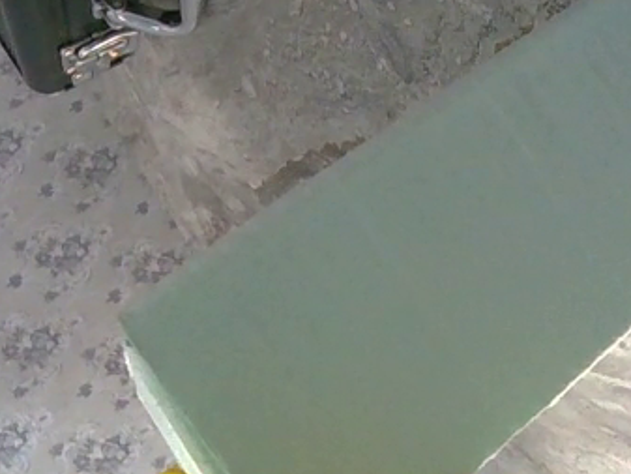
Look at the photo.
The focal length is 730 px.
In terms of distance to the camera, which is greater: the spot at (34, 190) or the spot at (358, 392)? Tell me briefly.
The spot at (34, 190) lies farther out.
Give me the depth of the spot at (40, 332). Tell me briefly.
Somewhere near 65.9 centimetres.
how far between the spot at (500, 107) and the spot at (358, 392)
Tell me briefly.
Around 4.3 centimetres, point to point.
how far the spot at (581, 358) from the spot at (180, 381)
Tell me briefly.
It's about 5.2 centimetres.
